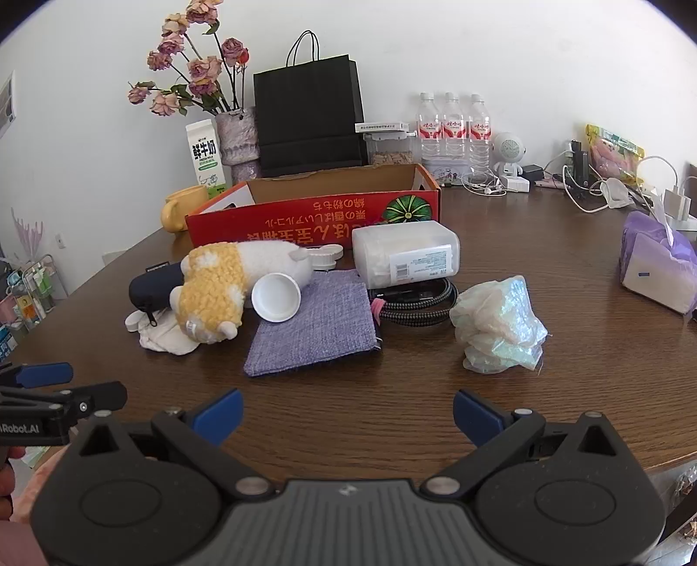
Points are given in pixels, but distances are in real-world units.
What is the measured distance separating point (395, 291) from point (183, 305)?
168 mm

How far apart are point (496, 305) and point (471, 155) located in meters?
0.673

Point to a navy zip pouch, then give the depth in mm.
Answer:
(150,285), 275 mm

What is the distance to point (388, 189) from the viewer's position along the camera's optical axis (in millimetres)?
551

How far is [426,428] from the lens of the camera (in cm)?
17.4

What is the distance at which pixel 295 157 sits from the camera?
711mm

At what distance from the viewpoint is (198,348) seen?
0.845ft

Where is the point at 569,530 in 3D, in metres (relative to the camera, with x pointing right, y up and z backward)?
(0.037, -0.037, -0.036)

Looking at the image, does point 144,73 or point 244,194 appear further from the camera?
point 144,73

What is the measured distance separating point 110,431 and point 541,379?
230 mm

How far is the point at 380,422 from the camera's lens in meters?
0.183

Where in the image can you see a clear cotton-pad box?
(404,255)

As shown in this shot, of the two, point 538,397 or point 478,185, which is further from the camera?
point 478,185

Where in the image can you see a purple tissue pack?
[657,261]

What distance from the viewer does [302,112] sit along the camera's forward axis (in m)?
0.647

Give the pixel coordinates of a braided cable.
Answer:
(418, 305)

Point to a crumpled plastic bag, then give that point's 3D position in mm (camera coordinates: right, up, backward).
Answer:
(499,328), at (85, -8, -171)

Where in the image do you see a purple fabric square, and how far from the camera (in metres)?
(317, 322), 0.237 metres

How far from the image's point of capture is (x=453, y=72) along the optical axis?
1.987 feet

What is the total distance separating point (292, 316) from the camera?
0.859ft

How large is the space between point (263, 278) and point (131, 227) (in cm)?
115.8

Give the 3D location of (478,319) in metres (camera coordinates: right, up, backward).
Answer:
(0.076, -0.003, -0.180)

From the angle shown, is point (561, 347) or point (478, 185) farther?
point (478, 185)
